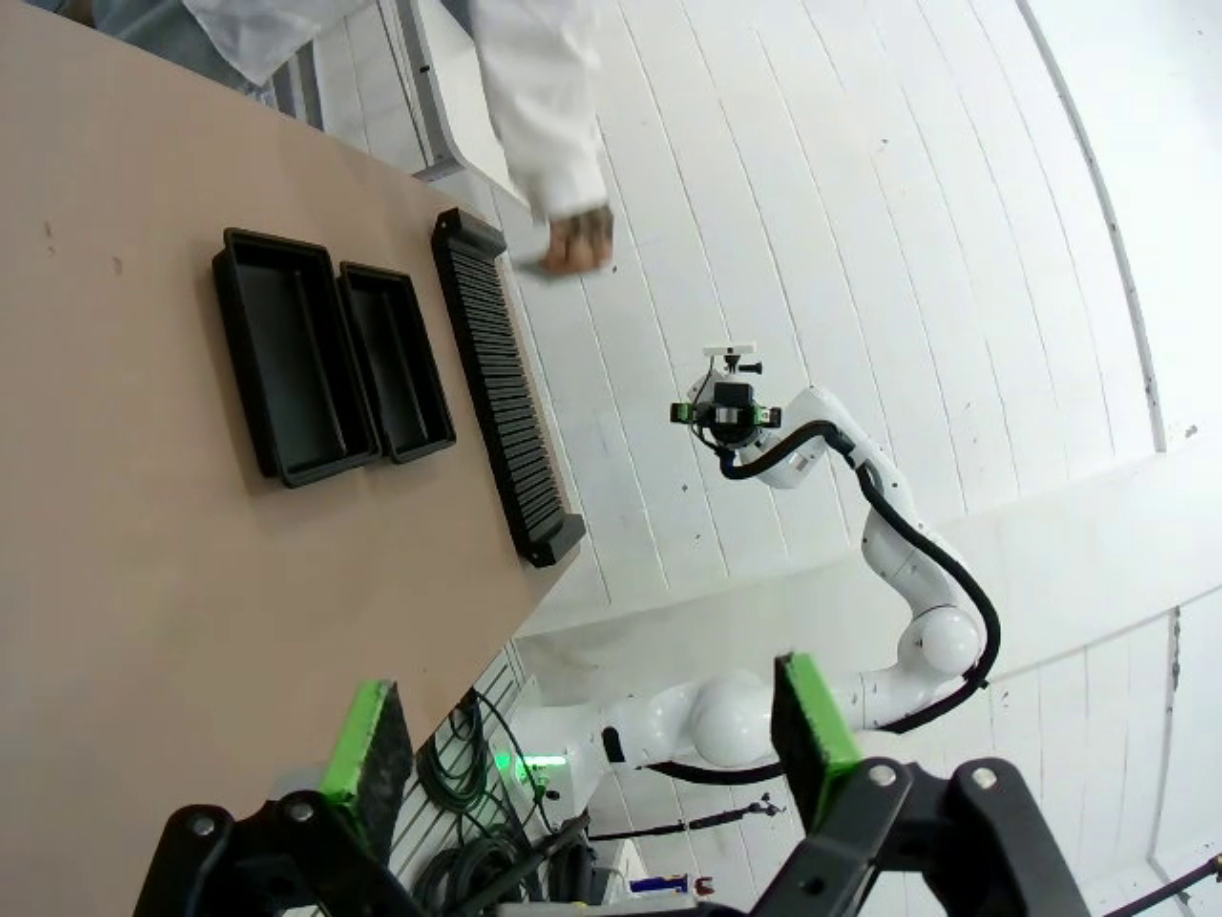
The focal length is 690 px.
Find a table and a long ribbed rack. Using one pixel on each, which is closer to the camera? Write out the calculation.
Table: at (115, 575), depth ≈ 29.7 cm
Long ribbed rack: at (501, 383), depth ≈ 91.6 cm
Depths: 29.7 < 91.6
Closer to the camera: table
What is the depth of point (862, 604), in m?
1.89
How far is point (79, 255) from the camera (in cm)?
30.2
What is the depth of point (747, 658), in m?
1.98
